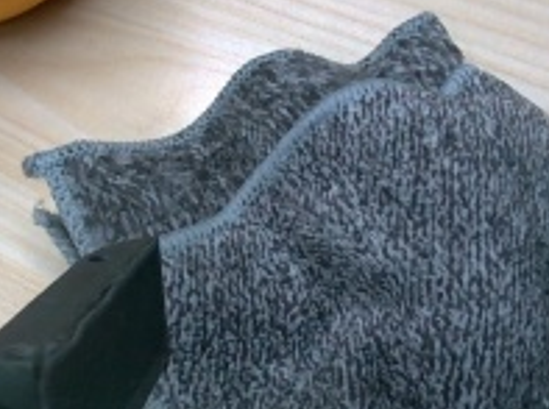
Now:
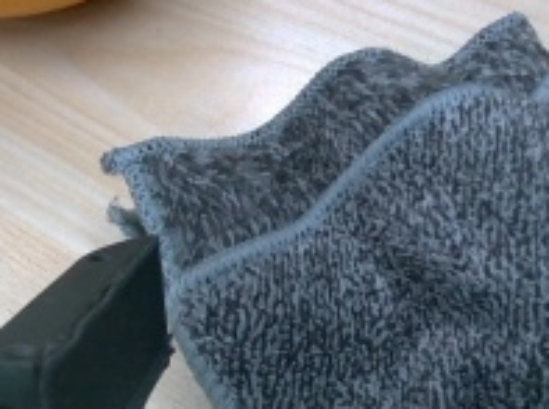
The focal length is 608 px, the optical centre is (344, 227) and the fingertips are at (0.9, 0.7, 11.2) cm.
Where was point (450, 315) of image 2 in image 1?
[357, 298]
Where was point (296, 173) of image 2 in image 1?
[217, 171]
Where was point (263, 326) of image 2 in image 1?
[177, 315]
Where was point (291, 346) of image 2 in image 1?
[205, 333]
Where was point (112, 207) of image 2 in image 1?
[38, 210]
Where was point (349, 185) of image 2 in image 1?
[263, 179]
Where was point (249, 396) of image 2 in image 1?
[165, 382]
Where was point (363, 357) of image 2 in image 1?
[278, 342]
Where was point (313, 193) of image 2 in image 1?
[232, 189]
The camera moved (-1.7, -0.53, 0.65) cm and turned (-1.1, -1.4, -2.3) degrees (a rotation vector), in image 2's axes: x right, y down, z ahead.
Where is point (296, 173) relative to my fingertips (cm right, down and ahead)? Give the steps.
Same point in image 1: (217, 171)
Lens distortion: small
With the camera's turn undone = (217, 171) rotated by (1.1, 1.4, 2.3) degrees = (235, 155)
Disparity in x = 235 - 296 = -61 px
Pixels from centre = 235 - 344 = -109 px
Depth = (focal length * move right - pixels from centre * move ahead) / disparity = (608 * (-1.7) - (-109) * 0.65) / (-61) = (-1033.6 - (-70.85)) / (-61) = -962.75 / (-61) = 15.8 cm
Right of the camera = (x - centre x) * depth / focal length = (296 - 344) * 15.8 / 608 = -1.2 cm
Down from the camera = (y - centre y) * depth / focal length = (173 - 227) * 15.8 / 608 = -1.4 cm
Offset = (right, down, depth) - fingertips = (-1.2, -1.4, 15.8) - (0.9, 0.7, 11.2) = (-2.1, -2.1, 4.6) cm
Between the fingers? no
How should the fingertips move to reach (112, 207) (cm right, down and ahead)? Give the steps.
Same point in image 1: (38, 210)
Lens distortion: small
With the camera's turn undone = (38, 210) rotated by (1.1, 1.4, 2.3) degrees = (57, 187)
Disparity in x = 57 - 112 = -55 px
Pixels from centre = 57 - 344 = -287 px
Depth = (focal length * move right - pixels from centre * move ahead) / disparity = (608 * (-1.7) - (-287) * 0.65) / (-55) = (-1033.6 - (-186.55)) / (-55) = -847.05 / (-55) = 15.4 cm
Right of the camera = (x - centre x) * depth / focal length = (112 - 344) * 15.4 / 608 = -5.9 cm
Down from the camera = (y - centre y) * depth / focal length = (207 - 227) * 15.4 / 608 = -0.5 cm
Offset = (right, down, depth) - fingertips = (-5.9, -0.5, 15.4) - (0.9, 0.7, 11.2) = (-6.8, -1.2, 4.2) cm
Between the fingers? no
